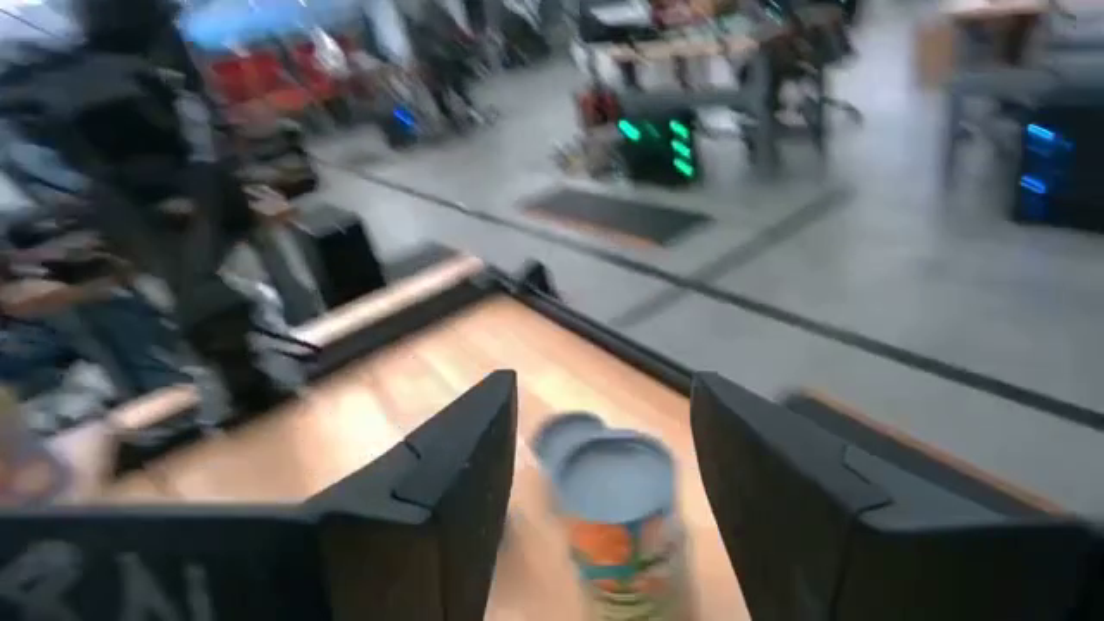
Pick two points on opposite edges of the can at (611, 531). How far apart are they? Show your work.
Physical size ≈ 5.4 cm
Opposite edges: (567, 538), (678, 521)
Apparent size = √((678 − 567)² + (538 − 521)²) = 112 px
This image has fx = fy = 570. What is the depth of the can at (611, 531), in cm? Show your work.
Depth = focal length × physical size / apparent size = 570 × 5.4 / 112 = 27.5 cm
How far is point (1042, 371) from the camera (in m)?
1.602
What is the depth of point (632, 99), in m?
3.586
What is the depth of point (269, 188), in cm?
40.1
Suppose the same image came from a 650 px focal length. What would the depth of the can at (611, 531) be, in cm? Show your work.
Depth = focal length × physical size / apparent size = 650 × 5.4 / 112 = 31.3 cm
